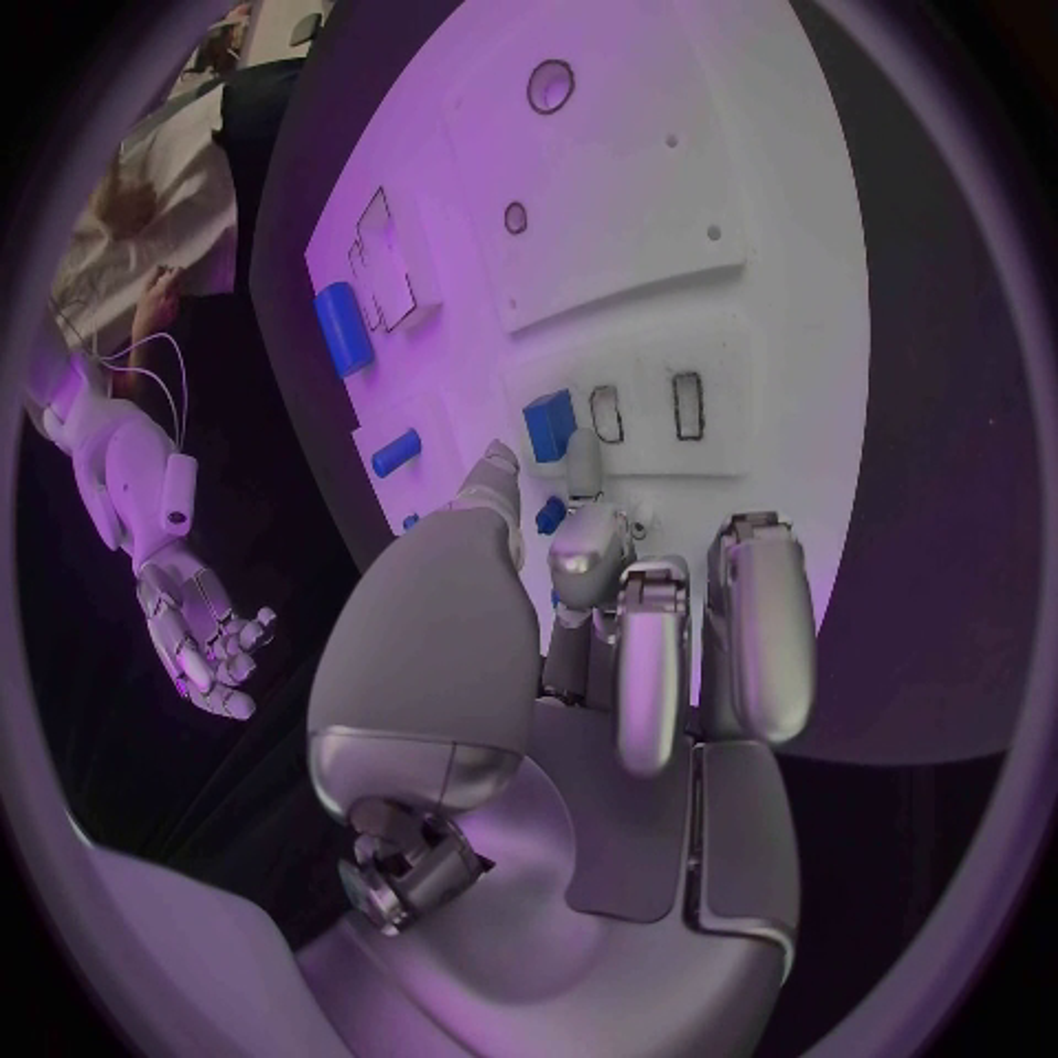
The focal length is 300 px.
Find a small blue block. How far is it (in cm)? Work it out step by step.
Position in the image: (547, 426)
Opposite edges: (527, 433), (575, 422)
Apparent size = sqrt((575 - 527)^2 + (433 - 422)^2) = 49 px
True size ≈ 2.3 cm
Depth = focal length * true size / apparent size = 300 * 2.3 / 49 = 14.1 cm
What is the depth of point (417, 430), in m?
0.209
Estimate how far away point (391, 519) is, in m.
0.294
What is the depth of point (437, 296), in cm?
15.5
